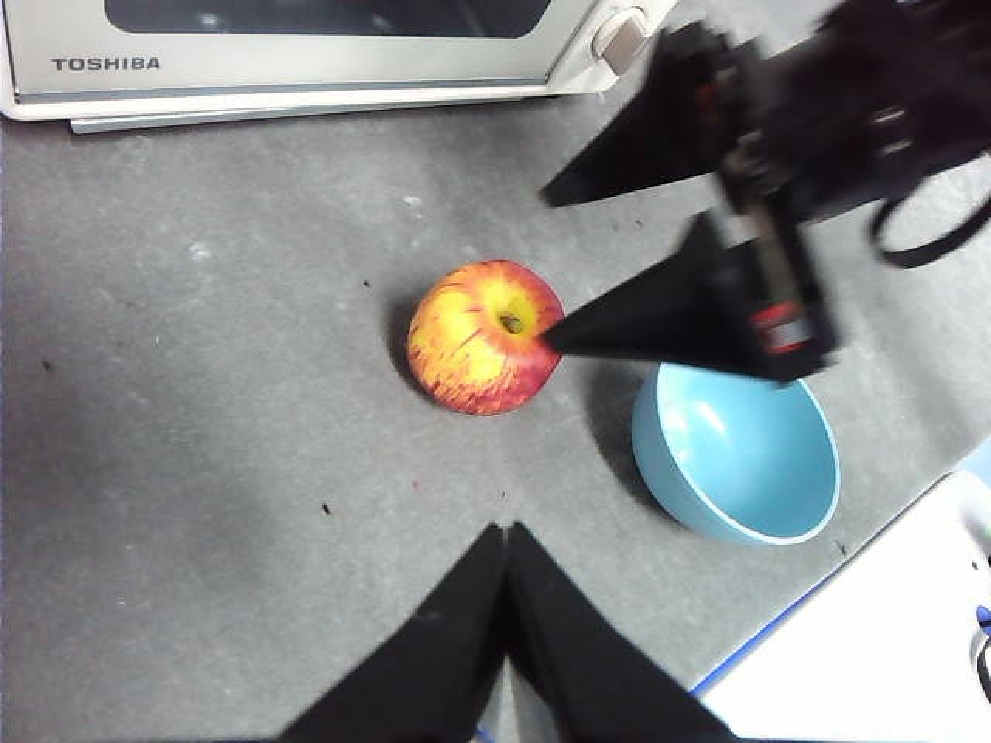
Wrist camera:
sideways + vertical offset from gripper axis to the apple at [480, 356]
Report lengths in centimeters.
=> 1.3 centimeters left / 3.2 centimeters down.
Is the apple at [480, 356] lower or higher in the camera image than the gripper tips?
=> Higher.
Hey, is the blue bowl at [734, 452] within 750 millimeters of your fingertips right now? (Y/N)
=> Y.
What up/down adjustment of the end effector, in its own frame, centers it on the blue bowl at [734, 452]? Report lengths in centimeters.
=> 12.2 centimeters down.
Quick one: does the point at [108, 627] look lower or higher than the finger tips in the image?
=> Lower.
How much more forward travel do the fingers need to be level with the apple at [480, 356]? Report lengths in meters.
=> 0.190 meters.
